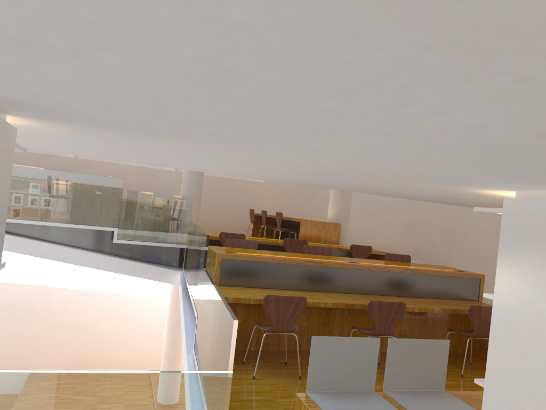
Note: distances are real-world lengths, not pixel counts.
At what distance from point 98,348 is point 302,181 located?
974 cm

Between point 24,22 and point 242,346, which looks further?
point 242,346

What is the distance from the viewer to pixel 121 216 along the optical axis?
721 centimetres

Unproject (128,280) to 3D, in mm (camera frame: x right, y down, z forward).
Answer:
(-3358, 1750, 10967)

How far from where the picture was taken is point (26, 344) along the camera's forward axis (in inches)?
403

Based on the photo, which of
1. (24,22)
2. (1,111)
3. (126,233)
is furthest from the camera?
(126,233)

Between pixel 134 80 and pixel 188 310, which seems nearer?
pixel 134 80

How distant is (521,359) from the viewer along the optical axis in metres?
1.62

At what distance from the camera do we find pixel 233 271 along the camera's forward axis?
4.62m

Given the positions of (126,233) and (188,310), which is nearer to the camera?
(188,310)

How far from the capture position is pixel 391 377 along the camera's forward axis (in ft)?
9.71

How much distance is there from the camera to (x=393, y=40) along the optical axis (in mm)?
450

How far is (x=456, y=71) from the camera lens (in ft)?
1.69

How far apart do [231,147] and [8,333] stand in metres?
10.8

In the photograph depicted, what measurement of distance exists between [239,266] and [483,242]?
4677mm

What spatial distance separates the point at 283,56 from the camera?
1.74ft

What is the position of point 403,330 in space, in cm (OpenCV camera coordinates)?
(142, 136, 516)

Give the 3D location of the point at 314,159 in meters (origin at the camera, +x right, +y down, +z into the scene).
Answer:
(0.13, -0.14, 1.46)

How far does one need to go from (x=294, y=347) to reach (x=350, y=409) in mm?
2200

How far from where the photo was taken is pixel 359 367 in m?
2.89

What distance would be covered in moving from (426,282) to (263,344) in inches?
77.7

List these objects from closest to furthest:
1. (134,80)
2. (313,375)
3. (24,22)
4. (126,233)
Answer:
1. (24,22)
2. (134,80)
3. (313,375)
4. (126,233)

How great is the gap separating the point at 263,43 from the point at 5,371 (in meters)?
2.33
